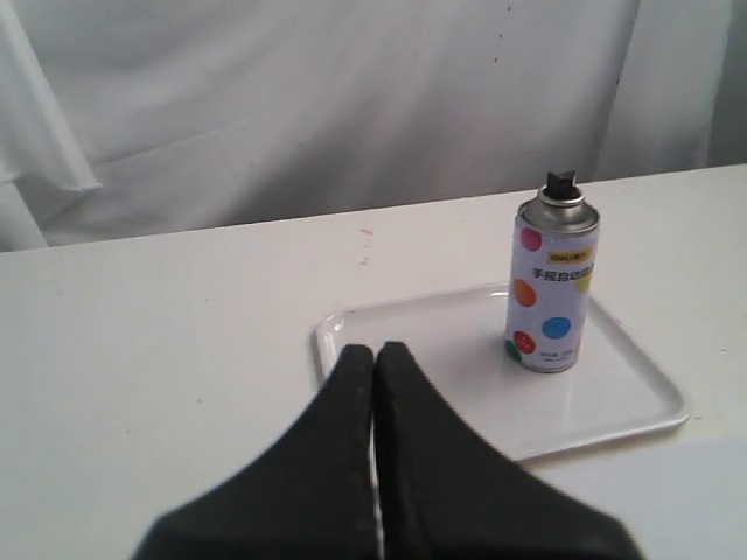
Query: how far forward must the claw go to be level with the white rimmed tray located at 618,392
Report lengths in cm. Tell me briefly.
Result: Approximately 28.6 centimeters.
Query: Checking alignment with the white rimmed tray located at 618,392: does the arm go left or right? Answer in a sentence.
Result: I'm going with right.
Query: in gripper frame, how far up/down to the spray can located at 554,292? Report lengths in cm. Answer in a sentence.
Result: The up/down move of the end effector in its own frame that lines it up with the spray can located at 554,292 is 10.8 centimeters down.
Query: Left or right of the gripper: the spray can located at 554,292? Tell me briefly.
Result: Right, judging by the image.
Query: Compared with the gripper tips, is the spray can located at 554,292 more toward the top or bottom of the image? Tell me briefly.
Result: The spray can located at 554,292 is nearer the top of the image than the gripper tips.
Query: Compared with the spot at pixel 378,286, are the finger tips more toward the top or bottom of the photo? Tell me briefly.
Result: The finger tips are closer to the bottom edge than the spot at pixel 378,286.
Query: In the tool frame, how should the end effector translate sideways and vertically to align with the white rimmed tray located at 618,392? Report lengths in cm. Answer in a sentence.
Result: It's 19.2 centimeters right and 18.9 centimeters down in the gripper's frame.
